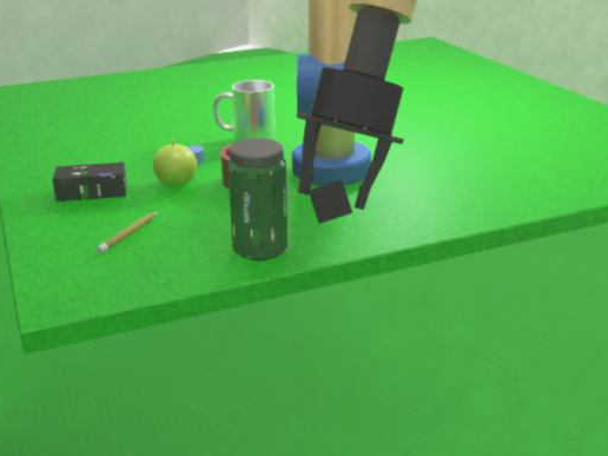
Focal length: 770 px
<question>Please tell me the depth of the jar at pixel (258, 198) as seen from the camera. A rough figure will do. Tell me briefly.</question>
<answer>Looks like 36 inches.</answer>
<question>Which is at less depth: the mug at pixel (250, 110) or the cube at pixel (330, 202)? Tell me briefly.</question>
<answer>The cube is closest.</answer>
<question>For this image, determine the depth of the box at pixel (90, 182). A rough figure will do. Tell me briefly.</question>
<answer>That's 44 inches.</answer>
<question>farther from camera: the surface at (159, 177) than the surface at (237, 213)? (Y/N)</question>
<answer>Y</answer>
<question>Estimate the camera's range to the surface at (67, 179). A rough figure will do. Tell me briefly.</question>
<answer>44 inches or so.</answer>
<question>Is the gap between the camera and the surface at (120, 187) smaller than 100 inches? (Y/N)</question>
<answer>Y</answer>
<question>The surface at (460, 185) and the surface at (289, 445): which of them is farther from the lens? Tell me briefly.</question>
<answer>The surface at (289, 445), I'd say.</answer>
